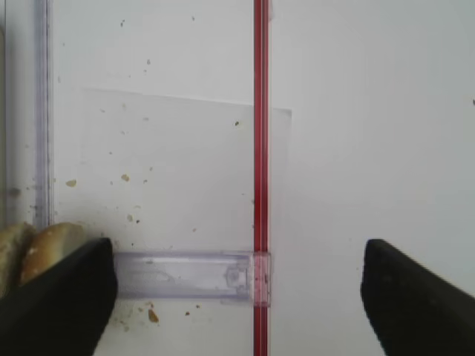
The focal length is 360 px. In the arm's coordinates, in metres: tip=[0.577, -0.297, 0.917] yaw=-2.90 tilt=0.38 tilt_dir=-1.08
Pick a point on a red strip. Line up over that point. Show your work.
Red strip: pixel (260, 225)
Spot straight below the gripper: (257, 208)
Error right in the picture ~ 0.002 m
Error up in the picture ~ -0.012 m
Picture right, in the arm's axes = (cos(yaw), sin(yaw)) = (cos(-2.90), sin(-2.90)) = (-0.971, -0.239)
Picture up, in the arm's axes = (-sin(yaw), cos(yaw)) = (0.239, -0.971)
Move = error right * picture right + error up * picture up = 0.002 * (-0.971, -0.239) + (-0.012) * (0.239, -0.971) = (-0.005, 0.011) m
Target = tip + move = (0.577, -0.297) + (-0.005, 0.011) = (0.572, -0.286) m
Length of the move = sqrt((-0.005)**2 + 0.011**2) = 0.012 m
Already lined up (within 0.02 m)? 0.012 < 0.02, so yes
